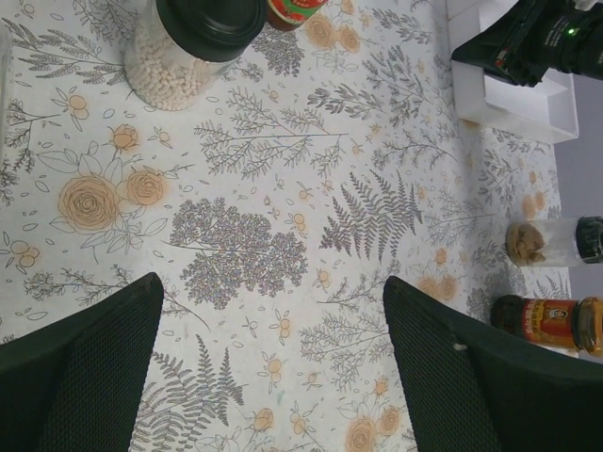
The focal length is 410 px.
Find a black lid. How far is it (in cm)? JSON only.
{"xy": [212, 27], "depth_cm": 22.8}
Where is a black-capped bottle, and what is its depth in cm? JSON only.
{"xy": [562, 242], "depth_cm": 52.0}
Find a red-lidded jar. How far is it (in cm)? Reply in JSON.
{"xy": [590, 325], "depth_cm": 43.7}
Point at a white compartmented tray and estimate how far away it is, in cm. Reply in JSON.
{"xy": [548, 101], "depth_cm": 68.1}
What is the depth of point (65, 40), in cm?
28.3
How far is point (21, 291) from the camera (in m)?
0.254
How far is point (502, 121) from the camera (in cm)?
56.3
